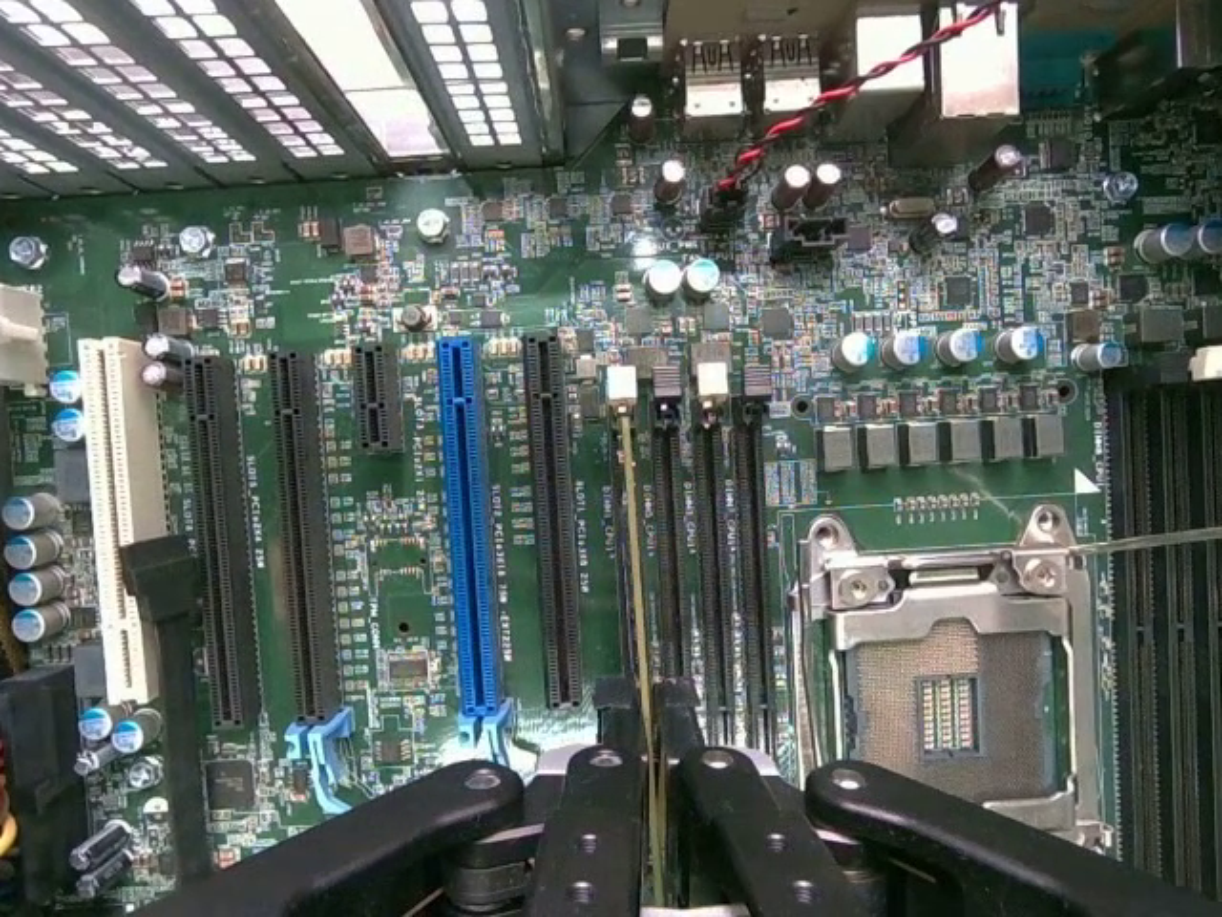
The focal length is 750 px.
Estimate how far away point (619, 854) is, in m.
0.082
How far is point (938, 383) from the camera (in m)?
0.188
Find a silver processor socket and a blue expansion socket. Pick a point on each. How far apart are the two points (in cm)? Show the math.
Silver processor socket: at (951, 686), depth ≈ 18.9 cm
Blue expansion socket: at (457, 533), depth ≈ 18.0 cm
Difference in the image plane ≈ 12.9 cm
Depth difference = 18.9 − 18.0 = 0.9 cm
Straight-line distance = √(difference in the image plane² + depth difference²) = √(12.9² + 0.9²) = 12.9 cm
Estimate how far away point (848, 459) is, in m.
0.183
